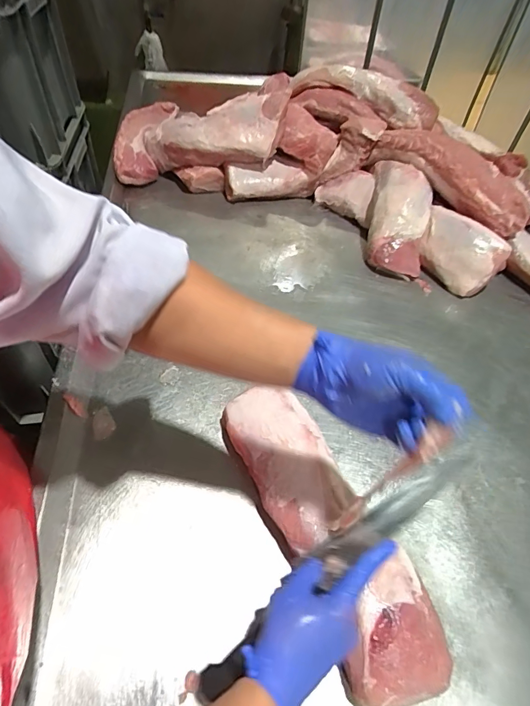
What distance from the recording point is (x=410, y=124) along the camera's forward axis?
1.006m

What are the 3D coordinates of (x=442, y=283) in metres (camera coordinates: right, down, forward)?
(0.388, -0.151, 0.841)

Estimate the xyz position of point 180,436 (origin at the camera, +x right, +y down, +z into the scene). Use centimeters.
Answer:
(-12.2, 12.1, 55.8)

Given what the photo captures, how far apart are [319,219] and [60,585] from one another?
2.923 feet

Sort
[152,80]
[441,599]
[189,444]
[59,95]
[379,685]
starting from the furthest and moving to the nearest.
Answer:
[152,80] → [59,95] → [189,444] → [441,599] → [379,685]

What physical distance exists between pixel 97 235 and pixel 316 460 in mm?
351

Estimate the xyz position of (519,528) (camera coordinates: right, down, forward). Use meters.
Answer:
(0.342, 0.235, 0.518)

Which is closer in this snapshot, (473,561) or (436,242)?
(473,561)

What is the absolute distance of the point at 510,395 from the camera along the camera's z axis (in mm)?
667

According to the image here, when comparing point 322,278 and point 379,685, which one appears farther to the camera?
point 322,278

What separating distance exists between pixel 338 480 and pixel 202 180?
819 mm

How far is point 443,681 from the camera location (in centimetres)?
37.0

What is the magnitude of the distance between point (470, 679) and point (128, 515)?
0.422 meters

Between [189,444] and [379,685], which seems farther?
[189,444]

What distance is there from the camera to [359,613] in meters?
0.391

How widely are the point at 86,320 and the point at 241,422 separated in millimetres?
280

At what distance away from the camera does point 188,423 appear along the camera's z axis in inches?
22.62

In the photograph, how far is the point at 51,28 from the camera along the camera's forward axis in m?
0.712

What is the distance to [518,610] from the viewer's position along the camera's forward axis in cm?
44.9

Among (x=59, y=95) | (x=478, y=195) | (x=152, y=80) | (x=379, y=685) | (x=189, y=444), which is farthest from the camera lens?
(x=152, y=80)

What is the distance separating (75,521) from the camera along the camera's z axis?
1.544 ft

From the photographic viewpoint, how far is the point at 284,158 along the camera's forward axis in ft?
3.246

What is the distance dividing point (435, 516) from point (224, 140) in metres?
0.896
